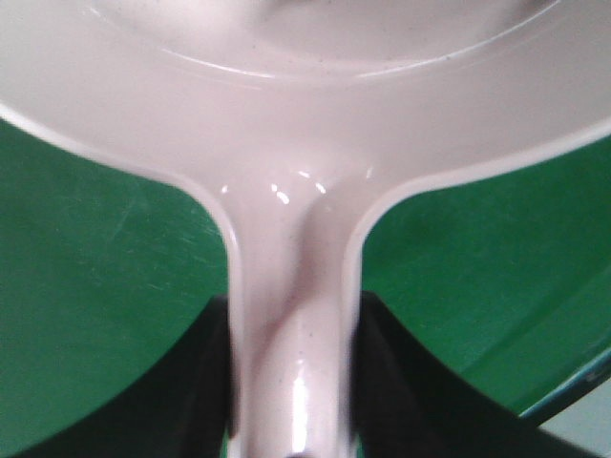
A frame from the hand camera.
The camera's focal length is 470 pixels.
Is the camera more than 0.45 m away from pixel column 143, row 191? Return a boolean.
false
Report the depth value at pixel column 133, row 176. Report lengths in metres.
0.200 m
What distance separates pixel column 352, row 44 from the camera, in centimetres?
14.2 cm
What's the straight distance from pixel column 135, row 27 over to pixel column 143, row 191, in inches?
3.0 in
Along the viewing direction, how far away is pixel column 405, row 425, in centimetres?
6.5 cm
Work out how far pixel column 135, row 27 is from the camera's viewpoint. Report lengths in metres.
0.145 m
